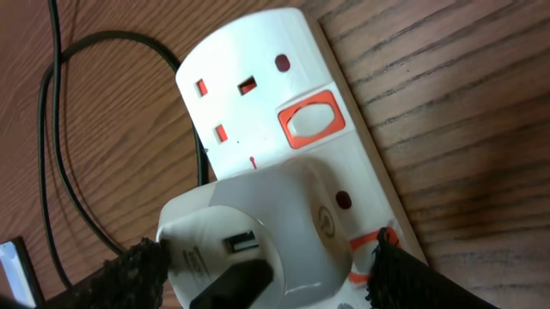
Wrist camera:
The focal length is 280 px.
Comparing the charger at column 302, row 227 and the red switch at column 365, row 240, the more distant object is the red switch.
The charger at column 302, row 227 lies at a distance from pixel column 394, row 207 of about 4.5 cm.
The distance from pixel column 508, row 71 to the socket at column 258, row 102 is 8.6 cm.
